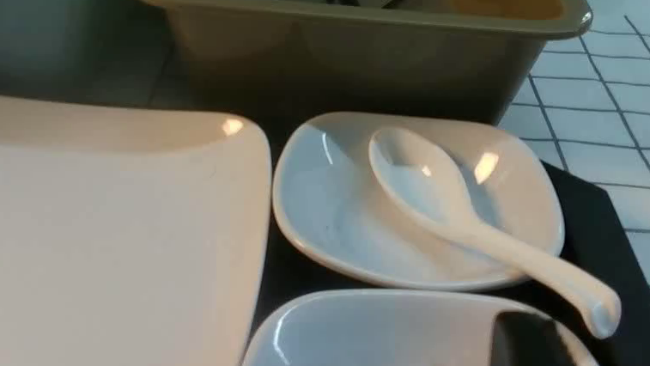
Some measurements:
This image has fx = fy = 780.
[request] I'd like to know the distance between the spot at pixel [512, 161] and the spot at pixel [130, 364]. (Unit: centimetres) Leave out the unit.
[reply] 19.8
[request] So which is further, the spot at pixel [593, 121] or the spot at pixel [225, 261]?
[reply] spot at pixel [593, 121]
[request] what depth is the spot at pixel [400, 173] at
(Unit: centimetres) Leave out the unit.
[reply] 38.0
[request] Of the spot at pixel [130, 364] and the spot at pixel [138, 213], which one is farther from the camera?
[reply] spot at pixel [138, 213]
